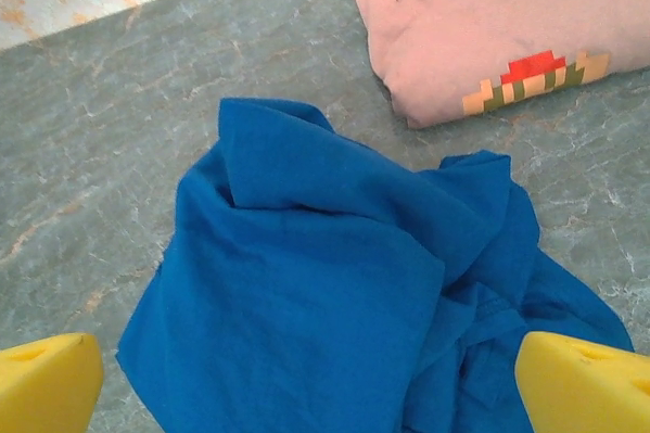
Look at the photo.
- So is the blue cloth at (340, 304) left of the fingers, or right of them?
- Right, as far as I can tell.
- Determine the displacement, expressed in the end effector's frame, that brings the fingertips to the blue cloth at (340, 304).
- It's 16 millimeters to the right, 69 millimeters down and 96 millimeters forward.
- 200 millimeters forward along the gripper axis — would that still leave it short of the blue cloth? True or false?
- False
